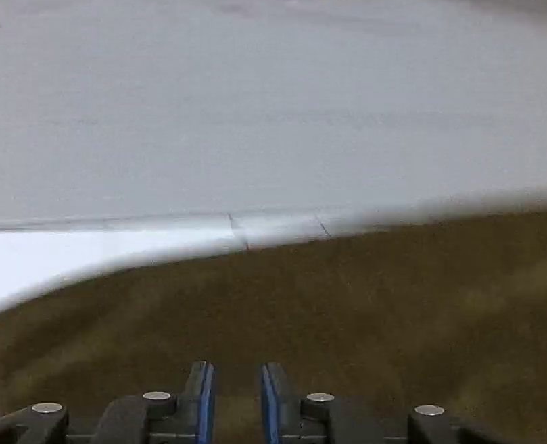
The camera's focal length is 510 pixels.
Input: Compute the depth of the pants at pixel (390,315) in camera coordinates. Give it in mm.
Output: Approximately 338 mm.
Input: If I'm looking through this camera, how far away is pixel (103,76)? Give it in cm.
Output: Approximately 49.5 cm.
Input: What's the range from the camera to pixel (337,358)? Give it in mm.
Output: Approximately 309 mm.
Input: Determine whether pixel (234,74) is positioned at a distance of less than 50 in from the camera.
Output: Yes.
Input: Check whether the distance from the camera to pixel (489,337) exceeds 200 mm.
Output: Yes.
